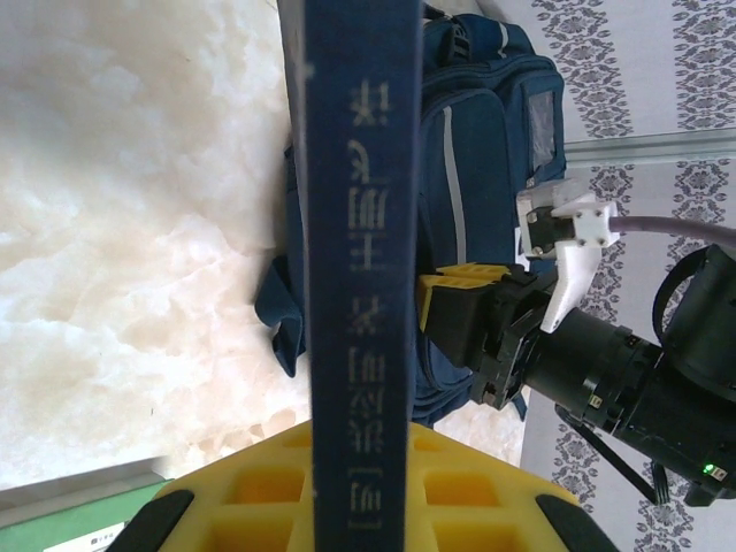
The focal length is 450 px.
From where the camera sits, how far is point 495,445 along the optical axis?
649 millimetres

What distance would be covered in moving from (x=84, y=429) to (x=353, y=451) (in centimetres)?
20.4

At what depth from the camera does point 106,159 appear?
0.20 metres

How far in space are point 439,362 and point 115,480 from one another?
8.73 inches

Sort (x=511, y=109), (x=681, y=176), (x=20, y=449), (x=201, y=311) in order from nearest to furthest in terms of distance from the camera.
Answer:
(x=20, y=449)
(x=201, y=311)
(x=511, y=109)
(x=681, y=176)

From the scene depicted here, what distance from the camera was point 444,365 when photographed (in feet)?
1.15

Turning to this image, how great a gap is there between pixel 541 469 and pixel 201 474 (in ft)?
2.86

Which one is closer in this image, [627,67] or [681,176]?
[627,67]

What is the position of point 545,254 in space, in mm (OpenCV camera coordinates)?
(100, -14, 243)

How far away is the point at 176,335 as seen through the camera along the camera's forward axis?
0.24 metres

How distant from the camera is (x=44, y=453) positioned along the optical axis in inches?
7.53

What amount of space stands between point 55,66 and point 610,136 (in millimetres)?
853

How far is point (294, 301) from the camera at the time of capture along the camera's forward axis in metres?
0.26

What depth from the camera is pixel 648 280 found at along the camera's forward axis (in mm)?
760

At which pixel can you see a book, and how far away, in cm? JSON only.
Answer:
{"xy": [351, 230], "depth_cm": 4.4}

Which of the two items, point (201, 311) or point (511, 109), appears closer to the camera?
point (201, 311)

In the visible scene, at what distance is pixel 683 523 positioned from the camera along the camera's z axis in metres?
0.68

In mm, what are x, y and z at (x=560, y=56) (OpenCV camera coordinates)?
(269, -300, 602)
